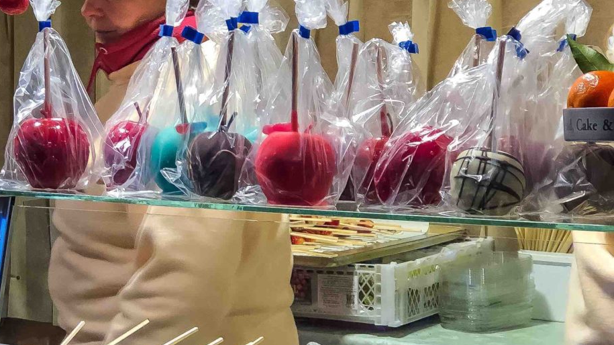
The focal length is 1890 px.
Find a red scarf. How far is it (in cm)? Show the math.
Position in the image: (131, 46)
Opposite edges: (87, 80), (192, 11)
Size in the image = sqrt((192 - 87)^2 + (80 - 11)^2) = 126 px
Physical size ≈ 18.9 cm
Depth = focal length * physical size / size in the image = 1890 * 18.9 / 126 = 283.5 cm
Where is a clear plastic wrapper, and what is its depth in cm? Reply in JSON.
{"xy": [233, 82], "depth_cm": 192.2}
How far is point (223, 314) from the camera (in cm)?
203.2
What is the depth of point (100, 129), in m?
2.035
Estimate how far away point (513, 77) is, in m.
1.808
